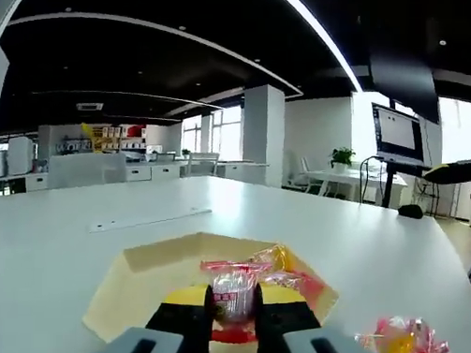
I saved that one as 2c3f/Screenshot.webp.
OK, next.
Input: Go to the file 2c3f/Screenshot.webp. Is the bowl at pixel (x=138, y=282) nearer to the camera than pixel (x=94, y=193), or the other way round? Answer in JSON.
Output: {"answer": "bowl at pixel (x=138, y=282)"}
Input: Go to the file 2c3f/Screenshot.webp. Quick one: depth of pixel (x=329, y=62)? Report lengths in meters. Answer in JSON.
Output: {"answer_m": 2.932}
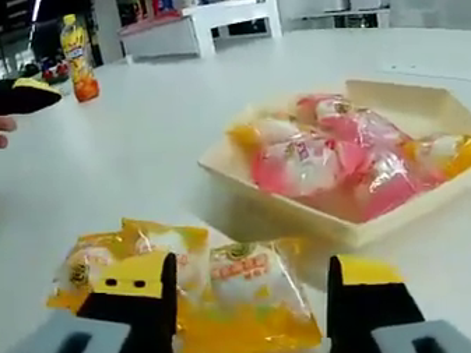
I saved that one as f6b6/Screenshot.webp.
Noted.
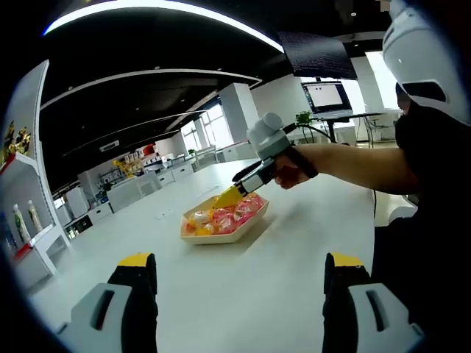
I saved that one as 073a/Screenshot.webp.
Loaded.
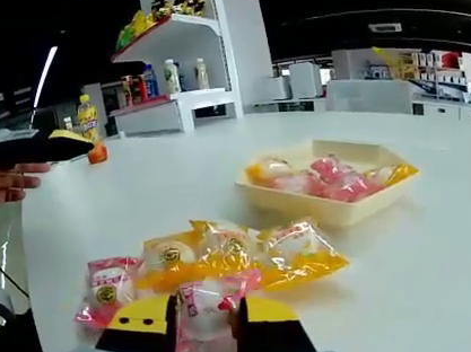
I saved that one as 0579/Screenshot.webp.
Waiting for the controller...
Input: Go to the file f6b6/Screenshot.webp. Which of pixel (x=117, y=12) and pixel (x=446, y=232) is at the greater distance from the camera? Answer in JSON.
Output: {"answer": "pixel (x=117, y=12)"}
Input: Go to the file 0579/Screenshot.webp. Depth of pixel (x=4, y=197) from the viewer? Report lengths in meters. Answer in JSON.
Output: {"answer_m": 0.193}
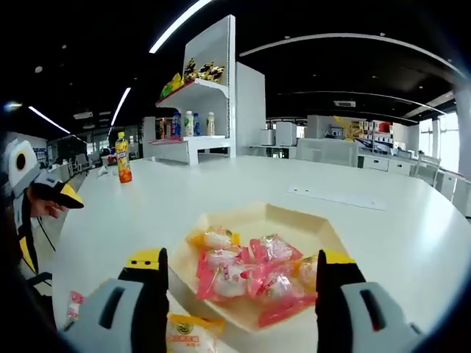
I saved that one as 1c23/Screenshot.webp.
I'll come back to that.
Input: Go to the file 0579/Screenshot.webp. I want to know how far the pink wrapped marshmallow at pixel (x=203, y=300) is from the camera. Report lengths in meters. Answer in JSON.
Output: {"answer_m": 0.105}
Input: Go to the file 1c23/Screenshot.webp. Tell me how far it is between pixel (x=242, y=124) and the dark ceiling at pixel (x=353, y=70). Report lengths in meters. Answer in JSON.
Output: {"answer_m": 3.069}
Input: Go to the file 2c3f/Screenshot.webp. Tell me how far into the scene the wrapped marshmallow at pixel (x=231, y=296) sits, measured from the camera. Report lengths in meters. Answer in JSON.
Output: {"answer_m": 0.091}
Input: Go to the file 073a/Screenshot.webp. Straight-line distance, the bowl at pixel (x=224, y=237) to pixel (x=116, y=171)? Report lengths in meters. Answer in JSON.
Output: {"answer_m": 7.763}
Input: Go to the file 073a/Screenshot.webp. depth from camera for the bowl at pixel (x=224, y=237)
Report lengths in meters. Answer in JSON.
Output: {"answer_m": 0.253}
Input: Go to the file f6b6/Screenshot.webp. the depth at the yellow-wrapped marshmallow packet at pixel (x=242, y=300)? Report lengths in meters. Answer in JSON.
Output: {"answer_m": 0.112}
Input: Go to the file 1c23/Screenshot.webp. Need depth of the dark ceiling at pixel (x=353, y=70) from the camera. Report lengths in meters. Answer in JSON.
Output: {"answer_m": 2.246}
